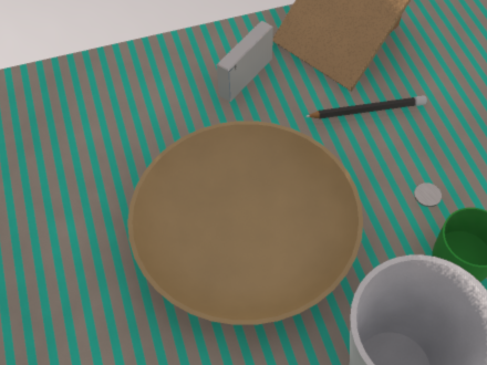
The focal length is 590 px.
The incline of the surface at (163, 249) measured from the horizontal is 35 degrees.
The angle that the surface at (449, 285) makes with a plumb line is 8 degrees.
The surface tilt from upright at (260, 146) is 49 degrees.
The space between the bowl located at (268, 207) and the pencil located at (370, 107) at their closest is 4.2 centimeters.
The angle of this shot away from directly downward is 33 degrees.
